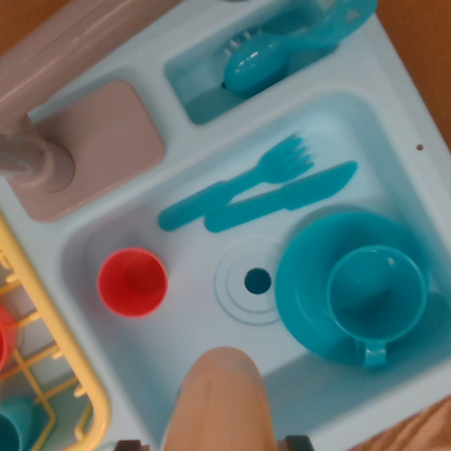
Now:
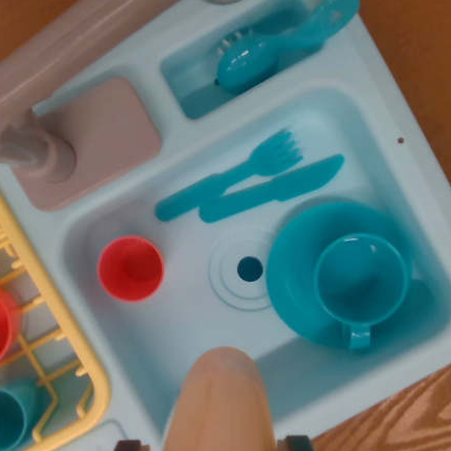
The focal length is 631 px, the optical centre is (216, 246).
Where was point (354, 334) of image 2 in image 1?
[368, 351]
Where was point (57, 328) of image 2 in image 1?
[54, 344]
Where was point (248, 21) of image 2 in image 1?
[258, 20]
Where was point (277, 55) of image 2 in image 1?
[288, 56]
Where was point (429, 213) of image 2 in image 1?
[450, 224]
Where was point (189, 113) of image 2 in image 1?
[194, 118]
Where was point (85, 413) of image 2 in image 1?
[84, 435]
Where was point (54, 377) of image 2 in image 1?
[51, 395]
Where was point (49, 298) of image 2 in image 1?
[45, 313]
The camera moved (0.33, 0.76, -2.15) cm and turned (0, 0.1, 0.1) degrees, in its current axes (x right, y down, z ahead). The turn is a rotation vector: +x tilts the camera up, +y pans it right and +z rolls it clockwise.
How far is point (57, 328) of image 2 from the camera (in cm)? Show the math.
In image 1: (54, 344)
Lens distortion: small
With the camera's turn undone = (54, 344) rotated by (0, -0.1, -0.1) degrees = (53, 344)
Disparity in y = 344 − 328 = 16 px
Pixels from centre = 344 − 246 = 98 px
Depth = (focal length × move down − pixels from centre × move ahead) ÷ disparity = (631 × 0.76 − 98 × (-2.15)) ÷ 16 = (479.56 − (-210.7)) ÷ 16 = 690.26 ÷ 16 = 43.1 cm
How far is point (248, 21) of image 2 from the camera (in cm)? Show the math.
In image 1: (258, 20)
Lens distortion: small
With the camera's turn undone = (258, 20) rotated by (0, -0.1, -0.1) degrees = (256, 20)
Disparity in x = 256 − 248 = 8 px, too small to triangulate
Depth by eye ≈ 37.9 cm
